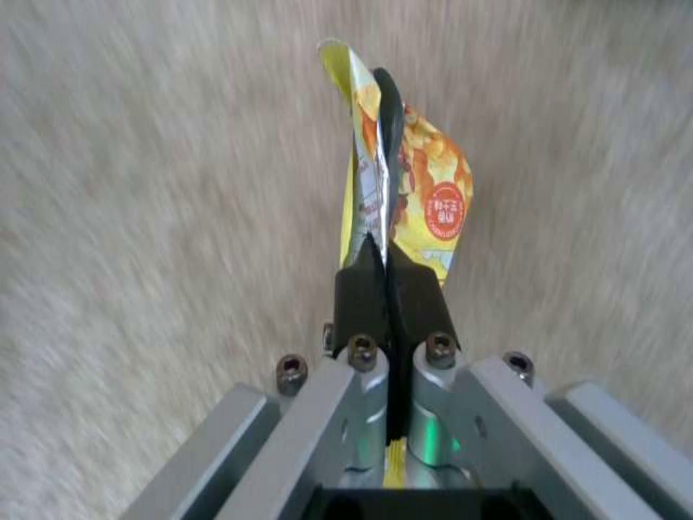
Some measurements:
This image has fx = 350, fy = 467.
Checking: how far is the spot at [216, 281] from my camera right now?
18.4 centimeters
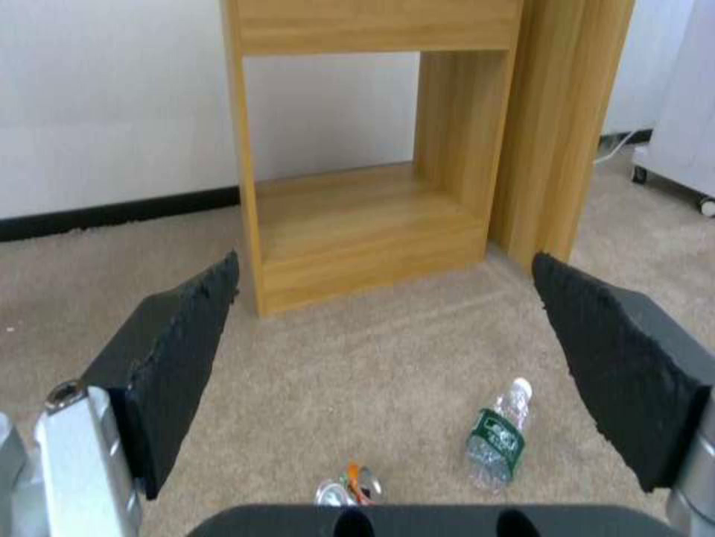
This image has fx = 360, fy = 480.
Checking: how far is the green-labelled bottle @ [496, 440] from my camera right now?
48.0 centimeters
